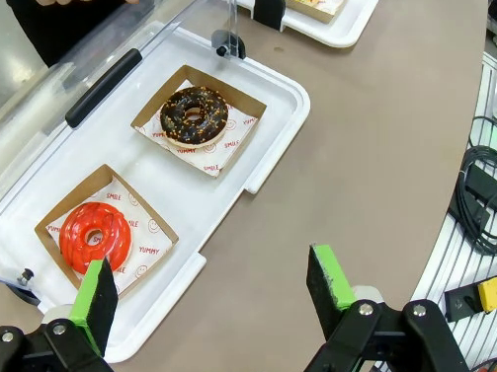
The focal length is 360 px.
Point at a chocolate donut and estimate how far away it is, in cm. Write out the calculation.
Pixel: (204, 104)
Edge pixels: (160, 117), (227, 117)
Apparent size = 227 - 160 = 67 px
True size: about 9.1 cm
Distance from the camera = focal length * true size / apparent size = 360 * 9.1 / 67 = 48.9 cm
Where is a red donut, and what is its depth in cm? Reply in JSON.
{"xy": [91, 217], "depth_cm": 42.2}
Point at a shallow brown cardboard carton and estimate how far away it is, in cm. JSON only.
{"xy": [236, 97], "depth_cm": 50.5}
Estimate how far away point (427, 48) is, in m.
0.563
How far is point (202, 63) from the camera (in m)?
0.557
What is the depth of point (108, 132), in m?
0.509
